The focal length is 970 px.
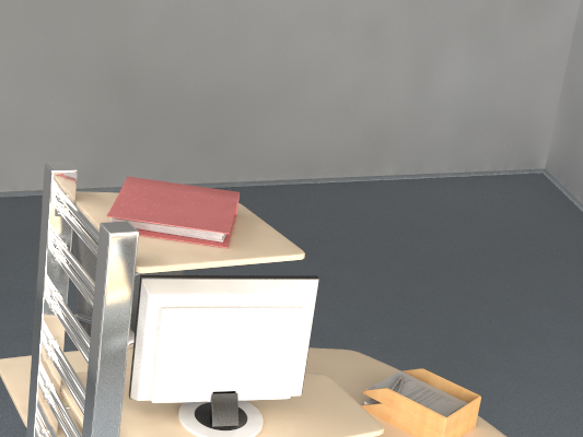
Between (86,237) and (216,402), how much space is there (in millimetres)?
642

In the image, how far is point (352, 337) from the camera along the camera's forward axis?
5.52 metres

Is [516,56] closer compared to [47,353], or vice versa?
[47,353]

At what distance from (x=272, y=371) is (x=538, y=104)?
22.8 ft

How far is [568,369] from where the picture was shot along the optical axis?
5524 millimetres

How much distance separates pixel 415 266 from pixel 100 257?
4.58 metres

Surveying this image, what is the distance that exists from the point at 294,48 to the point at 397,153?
4.90ft

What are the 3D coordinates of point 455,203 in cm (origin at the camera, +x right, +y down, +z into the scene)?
(136, -13, 817)

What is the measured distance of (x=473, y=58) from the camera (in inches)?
339

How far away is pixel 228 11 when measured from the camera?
7243 millimetres

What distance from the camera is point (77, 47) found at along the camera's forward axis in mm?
6752

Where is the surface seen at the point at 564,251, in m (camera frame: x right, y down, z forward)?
(2.03, 0.24, 7.39)

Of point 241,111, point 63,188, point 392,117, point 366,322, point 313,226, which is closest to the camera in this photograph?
point 63,188

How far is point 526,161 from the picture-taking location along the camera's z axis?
9.38m

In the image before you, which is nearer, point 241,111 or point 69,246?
point 69,246

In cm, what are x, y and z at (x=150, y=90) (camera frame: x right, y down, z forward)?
(-105, -96, 716)

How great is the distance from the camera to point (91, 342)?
2390 millimetres

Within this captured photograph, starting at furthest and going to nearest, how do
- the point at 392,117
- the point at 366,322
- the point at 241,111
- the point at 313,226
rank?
the point at 392,117 > the point at 241,111 > the point at 313,226 > the point at 366,322

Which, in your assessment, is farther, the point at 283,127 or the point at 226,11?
the point at 283,127

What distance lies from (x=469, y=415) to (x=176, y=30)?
4.57 metres

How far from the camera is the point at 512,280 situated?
22.0 ft

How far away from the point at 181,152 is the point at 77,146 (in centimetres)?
84

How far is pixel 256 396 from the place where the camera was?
2.85 metres
